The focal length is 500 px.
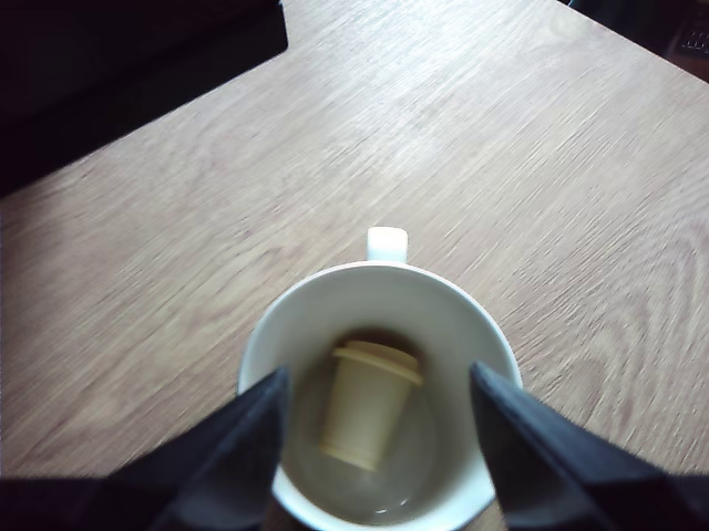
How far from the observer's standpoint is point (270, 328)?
0.157 meters

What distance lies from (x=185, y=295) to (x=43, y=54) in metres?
0.137

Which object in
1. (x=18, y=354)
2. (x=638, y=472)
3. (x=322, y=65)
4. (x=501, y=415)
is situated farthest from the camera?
(x=322, y=65)

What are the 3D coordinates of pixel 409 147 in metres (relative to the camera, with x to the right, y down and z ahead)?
(0.033, -0.069, 0.293)

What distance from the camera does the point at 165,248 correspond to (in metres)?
0.255

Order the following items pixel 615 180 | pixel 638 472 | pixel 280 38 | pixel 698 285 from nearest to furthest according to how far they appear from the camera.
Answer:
pixel 638 472 → pixel 280 38 → pixel 698 285 → pixel 615 180

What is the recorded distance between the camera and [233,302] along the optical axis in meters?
0.242

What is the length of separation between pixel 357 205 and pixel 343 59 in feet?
0.379

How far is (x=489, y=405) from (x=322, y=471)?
4.52 inches

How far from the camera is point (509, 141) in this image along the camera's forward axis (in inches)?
11.78

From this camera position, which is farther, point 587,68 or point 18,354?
point 587,68

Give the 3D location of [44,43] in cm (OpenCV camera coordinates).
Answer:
(-7.4, -5.4, 12.2)

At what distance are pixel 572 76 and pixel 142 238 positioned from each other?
28.1 cm

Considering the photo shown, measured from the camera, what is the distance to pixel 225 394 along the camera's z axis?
0.726 feet

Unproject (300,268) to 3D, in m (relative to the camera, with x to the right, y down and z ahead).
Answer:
(-0.026, 0.001, 0.252)

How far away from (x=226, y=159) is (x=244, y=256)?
6.4cm

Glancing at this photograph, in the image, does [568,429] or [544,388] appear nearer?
[568,429]

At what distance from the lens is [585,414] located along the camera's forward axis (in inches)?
8.79

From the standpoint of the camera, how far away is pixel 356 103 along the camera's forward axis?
30.9 centimetres

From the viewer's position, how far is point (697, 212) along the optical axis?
0.915 ft

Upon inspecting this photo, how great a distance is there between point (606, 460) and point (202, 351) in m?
0.184

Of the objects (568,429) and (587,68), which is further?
(587,68)

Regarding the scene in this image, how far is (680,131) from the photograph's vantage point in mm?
309
